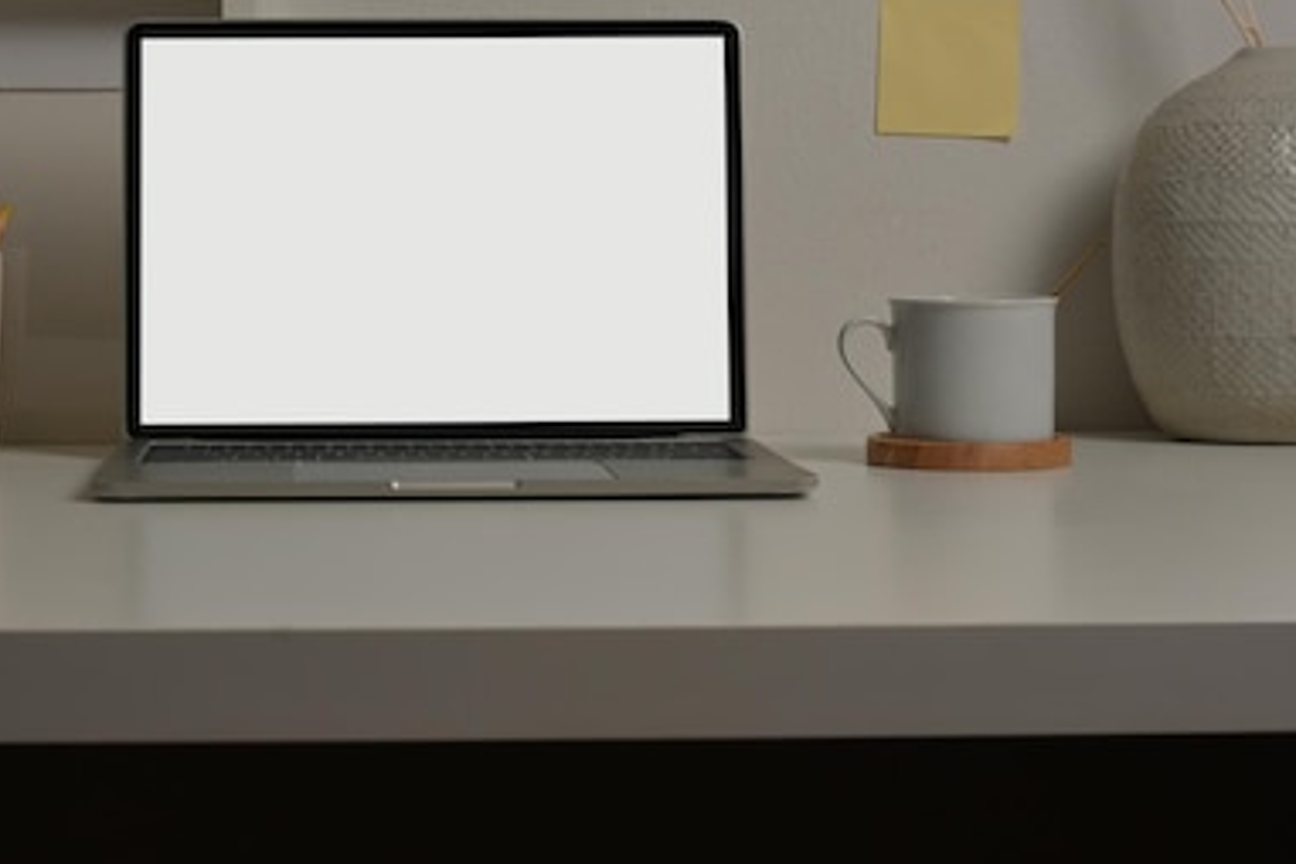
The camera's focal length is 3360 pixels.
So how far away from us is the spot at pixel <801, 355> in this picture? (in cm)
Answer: 184.0
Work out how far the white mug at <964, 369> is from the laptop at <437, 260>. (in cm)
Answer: 26.6
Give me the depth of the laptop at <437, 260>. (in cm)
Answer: 168.5
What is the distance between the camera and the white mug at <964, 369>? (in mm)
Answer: 1652
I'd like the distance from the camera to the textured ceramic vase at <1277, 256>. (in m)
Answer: 1.731
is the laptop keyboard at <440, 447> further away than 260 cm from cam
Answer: nope
